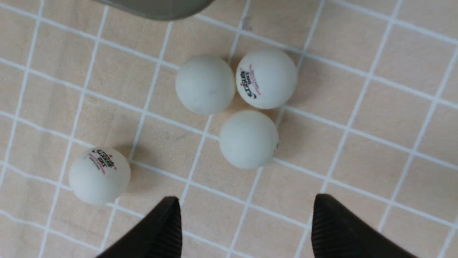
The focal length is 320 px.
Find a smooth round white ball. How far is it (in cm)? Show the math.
Pixel: (204, 81)
Edge pixels: (201, 55), (208, 114)
Span in the image = sqrt((208 - 201)**2 + (114 - 55)**2) = 59 px
Physical span ~ 3.7 cm
Depth = focal length * physical span / span in the image = 320 * 3.7 / 59 = 20.1 cm
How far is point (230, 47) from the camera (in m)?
0.23
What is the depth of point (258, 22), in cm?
22.9
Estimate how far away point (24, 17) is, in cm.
24.2
